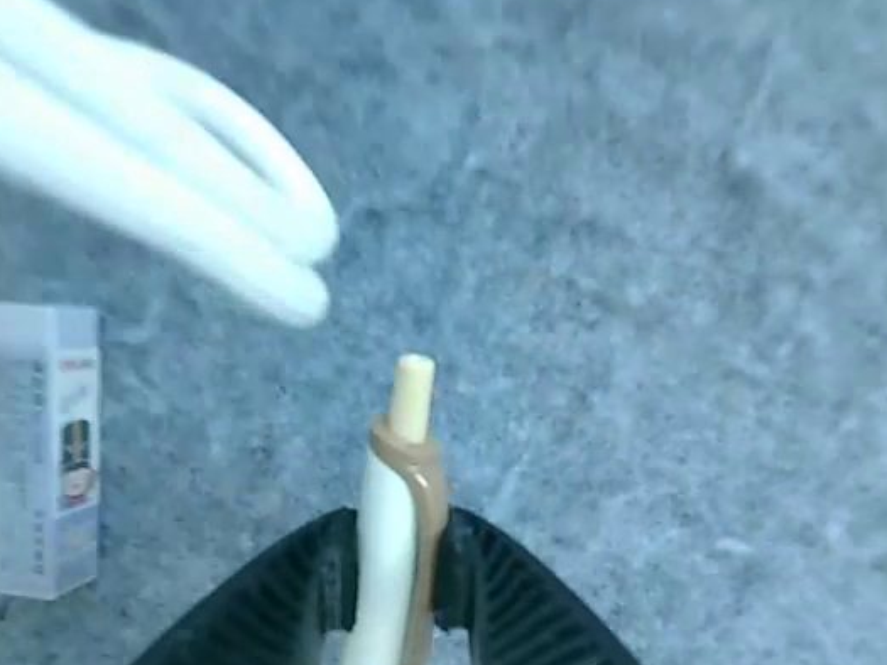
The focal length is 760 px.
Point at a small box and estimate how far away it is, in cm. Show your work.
Position in the image: (43, 446)
Endpoints: (41, 304), (41, 600)
Size in the image = 600 - 304 = 296 px
Actual size ≈ 6.0 cm
Depth = focal length * actual size / size in the image = 760 * 6.0 / 296 = 15.4 cm
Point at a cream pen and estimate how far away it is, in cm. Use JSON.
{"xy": [379, 621], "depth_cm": 12.4}
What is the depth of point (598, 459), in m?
0.16
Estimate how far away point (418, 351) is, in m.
0.16
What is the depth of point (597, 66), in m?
0.15
